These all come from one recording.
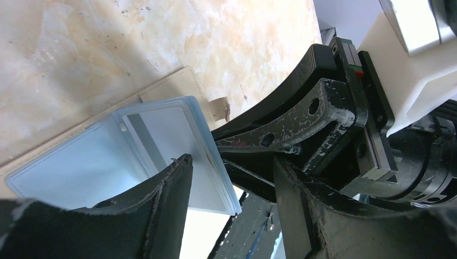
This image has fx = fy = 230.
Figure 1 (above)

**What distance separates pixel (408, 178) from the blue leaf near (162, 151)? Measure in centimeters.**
about 14.6 centimetres

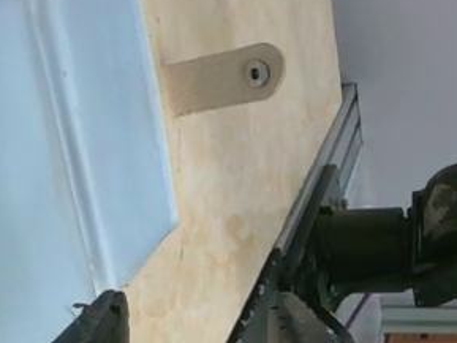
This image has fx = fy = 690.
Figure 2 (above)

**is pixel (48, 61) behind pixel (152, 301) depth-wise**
no

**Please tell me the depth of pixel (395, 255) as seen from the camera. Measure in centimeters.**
about 47.1 centimetres

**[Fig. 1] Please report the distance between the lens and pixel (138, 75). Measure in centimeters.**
about 17.4 centimetres

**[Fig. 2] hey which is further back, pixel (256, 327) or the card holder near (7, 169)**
pixel (256, 327)

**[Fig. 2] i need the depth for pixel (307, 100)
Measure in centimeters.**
about 54.7 centimetres

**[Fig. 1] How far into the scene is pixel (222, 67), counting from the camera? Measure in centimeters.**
about 24.6 centimetres

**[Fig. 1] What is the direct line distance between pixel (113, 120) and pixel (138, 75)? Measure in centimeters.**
about 3.9 centimetres

